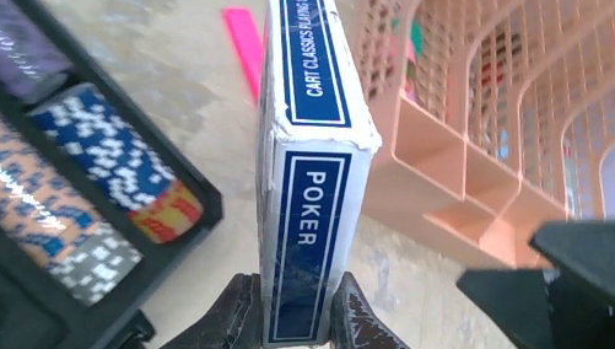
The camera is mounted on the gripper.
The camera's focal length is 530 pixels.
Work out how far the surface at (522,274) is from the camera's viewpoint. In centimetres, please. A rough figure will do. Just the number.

29

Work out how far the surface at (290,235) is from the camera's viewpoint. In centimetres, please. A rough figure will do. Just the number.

10

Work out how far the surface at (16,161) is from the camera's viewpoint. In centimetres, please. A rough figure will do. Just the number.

26

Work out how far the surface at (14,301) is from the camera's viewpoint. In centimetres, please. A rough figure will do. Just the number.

27

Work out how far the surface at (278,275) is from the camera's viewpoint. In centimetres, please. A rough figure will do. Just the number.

11

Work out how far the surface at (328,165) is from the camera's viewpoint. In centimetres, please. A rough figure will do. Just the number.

9

